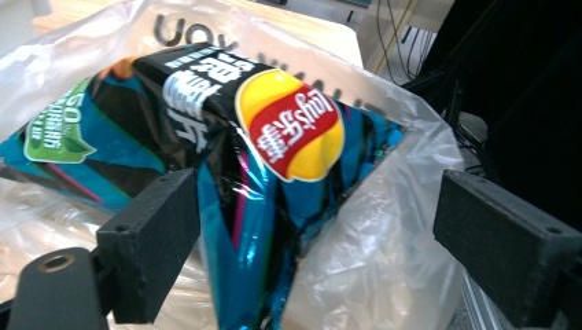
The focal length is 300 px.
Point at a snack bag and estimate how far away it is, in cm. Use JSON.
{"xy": [188, 106], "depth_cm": 12.4}
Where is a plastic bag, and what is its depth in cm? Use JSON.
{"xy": [376, 278], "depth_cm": 19.6}
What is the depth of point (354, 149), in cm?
15.2
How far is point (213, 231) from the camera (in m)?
0.112
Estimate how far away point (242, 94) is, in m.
0.126
